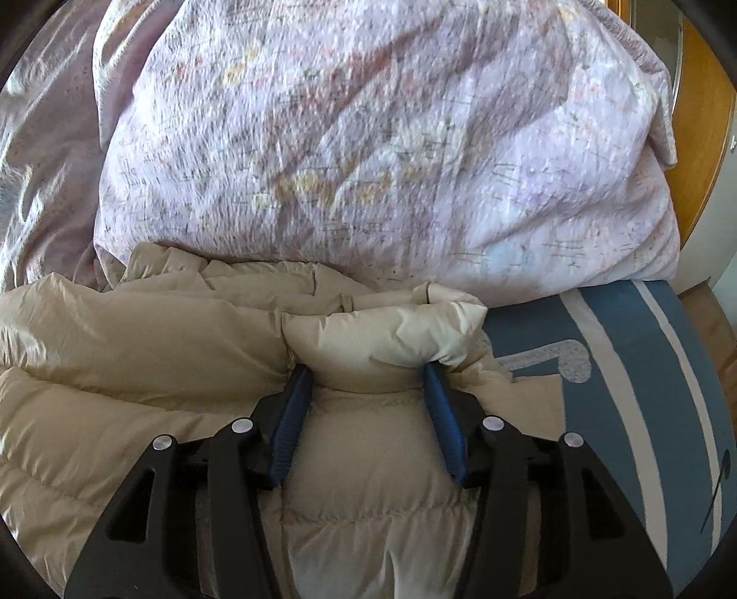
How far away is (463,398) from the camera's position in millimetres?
90

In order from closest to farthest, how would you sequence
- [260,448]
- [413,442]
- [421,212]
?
[260,448] → [413,442] → [421,212]

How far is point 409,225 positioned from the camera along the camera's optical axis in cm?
45.4

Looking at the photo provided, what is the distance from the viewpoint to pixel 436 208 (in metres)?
0.427

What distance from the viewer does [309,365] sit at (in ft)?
0.374

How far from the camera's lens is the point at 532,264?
487mm

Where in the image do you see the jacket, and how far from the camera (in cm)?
[383,332], 11.0 cm

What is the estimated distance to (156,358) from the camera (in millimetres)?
107

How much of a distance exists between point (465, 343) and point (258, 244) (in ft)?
1.531

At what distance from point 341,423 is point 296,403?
22 mm

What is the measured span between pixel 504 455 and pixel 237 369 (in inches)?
4.28

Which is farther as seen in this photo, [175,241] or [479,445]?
[175,241]

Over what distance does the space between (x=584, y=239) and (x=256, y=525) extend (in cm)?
63.6

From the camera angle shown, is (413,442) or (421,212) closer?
(413,442)

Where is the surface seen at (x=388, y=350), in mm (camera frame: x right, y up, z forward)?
(7, -18, 109)

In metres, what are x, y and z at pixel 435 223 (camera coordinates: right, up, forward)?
(0.109, 0.132, 0.449)

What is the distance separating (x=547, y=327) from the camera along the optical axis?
0.538 meters

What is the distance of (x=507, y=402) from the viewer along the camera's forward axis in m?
0.103
